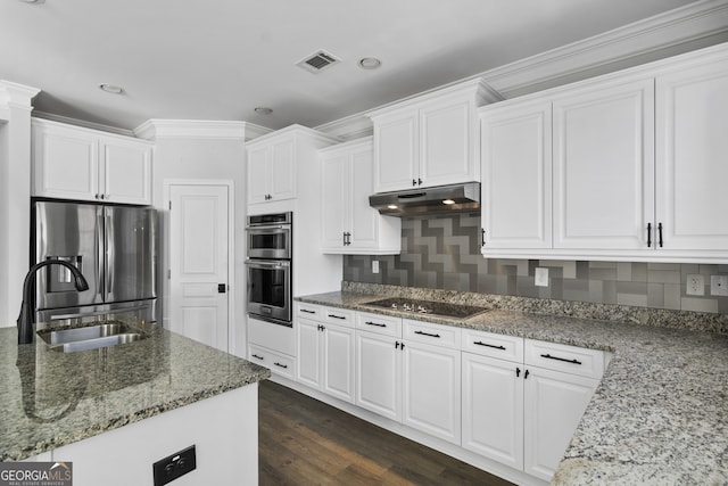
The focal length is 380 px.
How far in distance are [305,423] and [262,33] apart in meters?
2.76

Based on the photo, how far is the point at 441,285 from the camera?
317cm

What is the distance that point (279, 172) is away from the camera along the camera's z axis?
3715 mm

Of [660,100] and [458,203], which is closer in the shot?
[660,100]

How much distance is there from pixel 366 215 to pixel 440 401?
1616mm

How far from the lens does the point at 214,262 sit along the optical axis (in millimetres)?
4031

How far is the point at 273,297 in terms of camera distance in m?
3.67

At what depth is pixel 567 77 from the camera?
2666 mm

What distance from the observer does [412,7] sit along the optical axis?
2156mm

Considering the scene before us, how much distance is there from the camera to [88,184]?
3.60m

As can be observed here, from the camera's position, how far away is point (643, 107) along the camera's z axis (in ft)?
6.65

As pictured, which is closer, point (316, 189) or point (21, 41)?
point (21, 41)

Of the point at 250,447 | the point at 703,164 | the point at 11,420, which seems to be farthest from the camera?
the point at 703,164

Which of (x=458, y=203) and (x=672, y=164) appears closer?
(x=672, y=164)

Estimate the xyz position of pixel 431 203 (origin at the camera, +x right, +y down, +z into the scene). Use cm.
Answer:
(49, -29, 278)

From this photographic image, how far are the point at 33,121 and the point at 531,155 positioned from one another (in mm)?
4028

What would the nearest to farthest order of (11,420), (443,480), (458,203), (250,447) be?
(11,420)
(250,447)
(443,480)
(458,203)

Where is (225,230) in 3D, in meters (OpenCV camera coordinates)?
(-1.48, -0.13, 4.06)

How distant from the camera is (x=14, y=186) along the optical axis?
3117 millimetres

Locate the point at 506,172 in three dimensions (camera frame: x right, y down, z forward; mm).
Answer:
(934, -461, 2490)

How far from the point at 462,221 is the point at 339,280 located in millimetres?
1481

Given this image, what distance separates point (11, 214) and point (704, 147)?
15.4ft

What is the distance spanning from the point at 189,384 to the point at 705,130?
8.30ft
